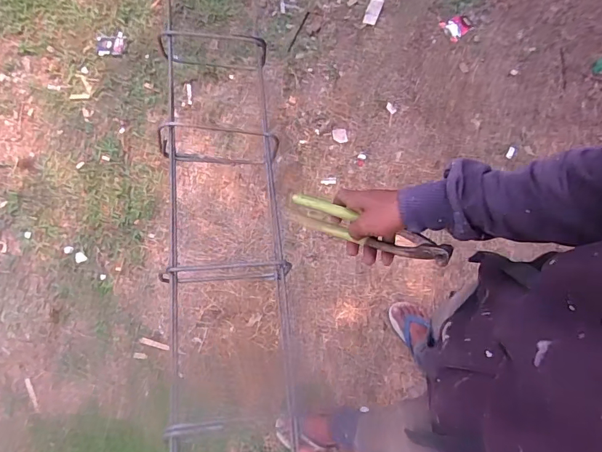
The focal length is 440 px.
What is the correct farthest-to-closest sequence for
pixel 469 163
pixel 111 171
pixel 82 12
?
pixel 82 12, pixel 111 171, pixel 469 163

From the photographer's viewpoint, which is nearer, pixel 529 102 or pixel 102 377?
pixel 102 377

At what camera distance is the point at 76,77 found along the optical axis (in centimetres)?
165.7

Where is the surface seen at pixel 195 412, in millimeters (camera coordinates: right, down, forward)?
(-314, 553, 1305)

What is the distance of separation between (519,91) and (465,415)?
141.2 centimetres

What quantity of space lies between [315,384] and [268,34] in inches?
49.10

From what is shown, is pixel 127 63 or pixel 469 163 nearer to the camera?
pixel 469 163

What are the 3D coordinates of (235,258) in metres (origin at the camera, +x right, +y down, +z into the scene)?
(-0.206, 0.103, 1.379)

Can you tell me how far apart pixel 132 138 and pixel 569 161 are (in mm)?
1455

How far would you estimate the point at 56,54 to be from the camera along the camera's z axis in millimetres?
1683

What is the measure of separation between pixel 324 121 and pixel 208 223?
540 millimetres

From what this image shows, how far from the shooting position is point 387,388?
51.68 inches

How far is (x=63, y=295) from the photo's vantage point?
142.7 cm

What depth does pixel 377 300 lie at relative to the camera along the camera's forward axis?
1.378 meters

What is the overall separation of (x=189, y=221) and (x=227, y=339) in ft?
1.321

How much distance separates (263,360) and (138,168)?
30.94 inches

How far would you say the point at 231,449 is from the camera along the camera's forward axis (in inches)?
50.46

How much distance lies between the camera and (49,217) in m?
1.489

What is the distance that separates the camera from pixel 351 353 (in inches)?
52.76

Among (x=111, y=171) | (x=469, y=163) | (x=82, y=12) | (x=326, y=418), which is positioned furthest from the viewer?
(x=82, y=12)

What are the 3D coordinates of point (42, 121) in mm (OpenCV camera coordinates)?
(-948, -384, 1608)

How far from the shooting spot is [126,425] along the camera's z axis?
133.1 centimetres

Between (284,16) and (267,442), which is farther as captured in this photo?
(284,16)
